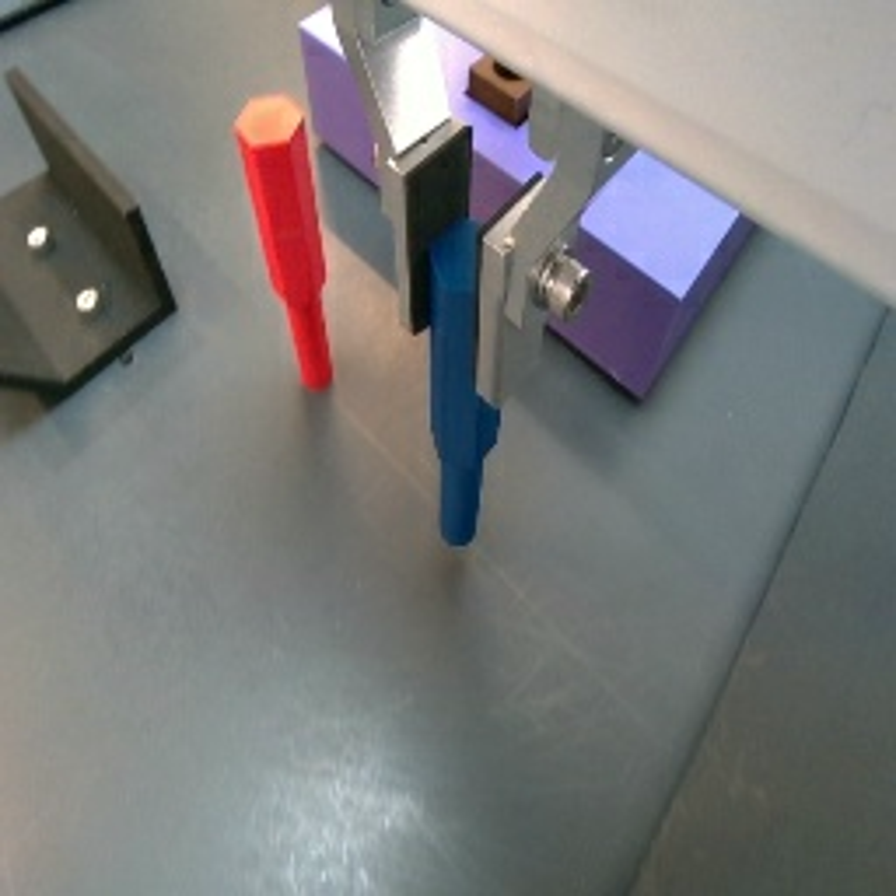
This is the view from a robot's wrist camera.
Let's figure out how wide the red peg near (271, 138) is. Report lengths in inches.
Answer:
Approx. 0.8 in
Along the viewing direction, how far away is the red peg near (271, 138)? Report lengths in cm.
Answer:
Approx. 17.4 cm
